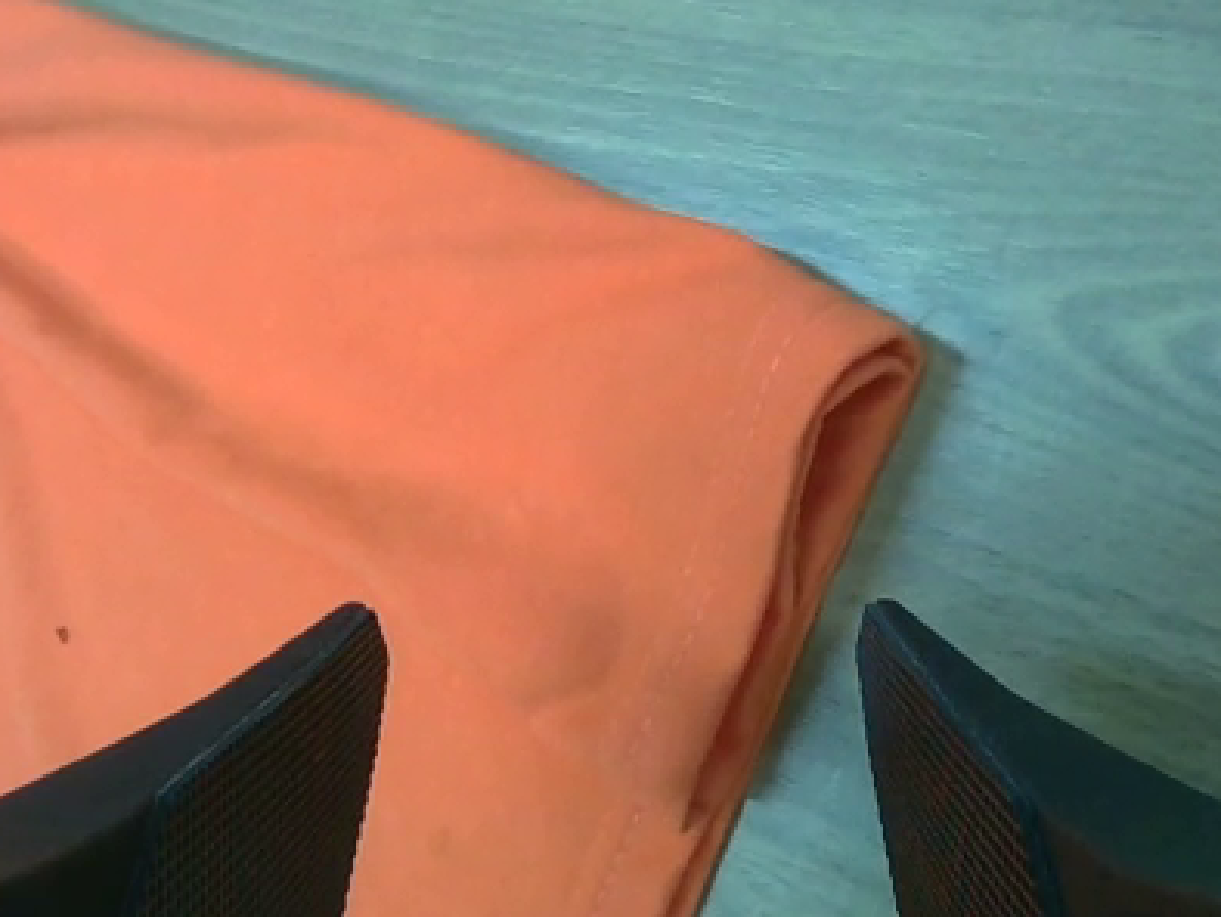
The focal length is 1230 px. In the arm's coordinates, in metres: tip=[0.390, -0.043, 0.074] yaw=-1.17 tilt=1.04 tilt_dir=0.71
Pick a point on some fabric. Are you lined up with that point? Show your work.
Fabric: at (100, 354)
Spot straight below the gripper: (767, 621)
Gap right in the picture ≈ -0.165 m
Gap up in the picture ≈ 0.060 m
Picture right, in the arm's axes = (cos(yaw), sin(yaw)) = (cos(-1.17), sin(-1.17)) = (0.390, -0.921)
Picture up, in the arm's axes = (-sin(yaw), cos(yaw)) = (0.921, 0.390)
Move = gap right * picture right + gap up * picture up = -0.165 * (0.390, -0.921) + 0.060 * (0.921, 0.390) = (-0.009, 0.175) m
Target = tip + move = (0.390, -0.043) + (-0.009, 0.175) = (0.381, 0.132) m
Distance to move = sqrt((-0.009)^2 + 0.175^2) = 0.175 m
Lined up (within 0.02 m)? 0.175 >= 0.02, so no
